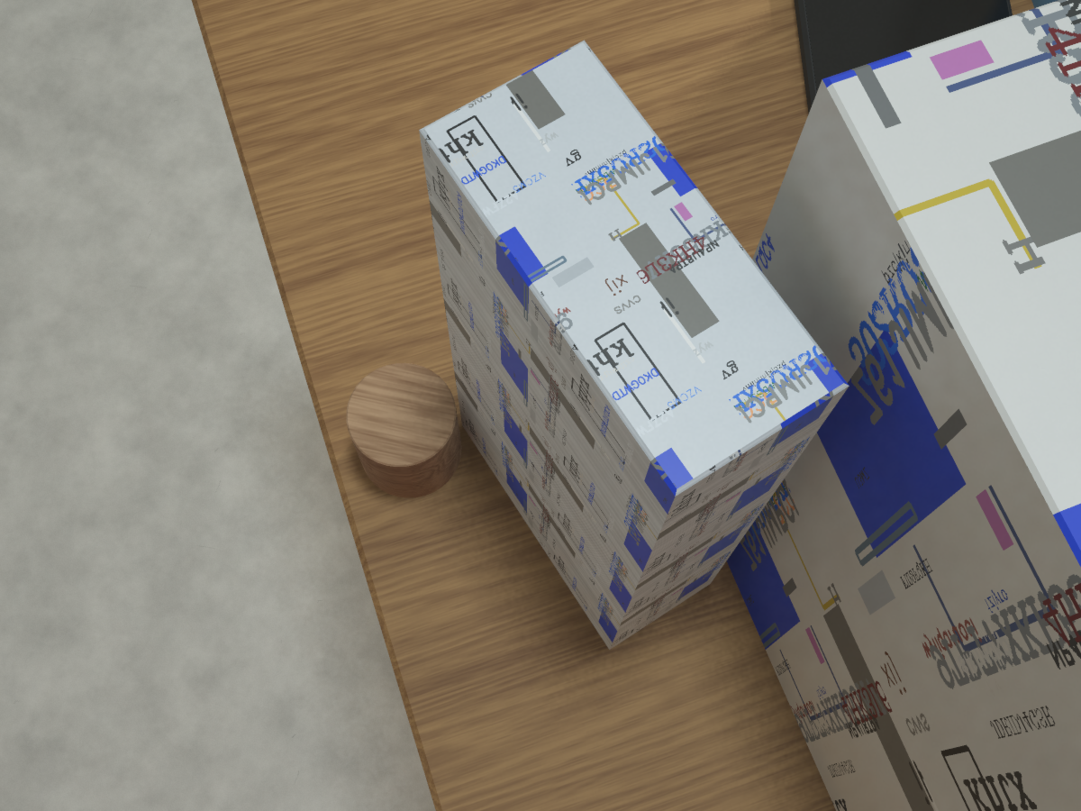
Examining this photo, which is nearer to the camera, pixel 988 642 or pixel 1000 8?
pixel 988 642

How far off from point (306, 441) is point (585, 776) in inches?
37.50

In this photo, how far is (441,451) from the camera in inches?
14.67

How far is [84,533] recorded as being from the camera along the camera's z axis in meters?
1.256

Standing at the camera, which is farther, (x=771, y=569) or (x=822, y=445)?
(x=771, y=569)

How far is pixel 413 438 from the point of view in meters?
0.371

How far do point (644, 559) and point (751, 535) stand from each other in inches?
3.73

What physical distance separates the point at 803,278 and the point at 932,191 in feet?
0.162

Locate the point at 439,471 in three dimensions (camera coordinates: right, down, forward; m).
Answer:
(-0.031, 0.020, 0.387)

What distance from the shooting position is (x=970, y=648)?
23.4 centimetres

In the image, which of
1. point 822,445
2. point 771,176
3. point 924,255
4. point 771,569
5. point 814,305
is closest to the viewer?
point 924,255

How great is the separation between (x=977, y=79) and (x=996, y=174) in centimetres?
1.8

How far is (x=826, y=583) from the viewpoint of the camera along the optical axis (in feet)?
0.999

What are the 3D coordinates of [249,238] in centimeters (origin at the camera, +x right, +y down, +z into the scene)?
(-31.2, -18.0, 136.5)

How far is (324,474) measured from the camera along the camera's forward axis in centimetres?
127.9

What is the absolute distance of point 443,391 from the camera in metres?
0.376

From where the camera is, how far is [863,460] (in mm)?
253

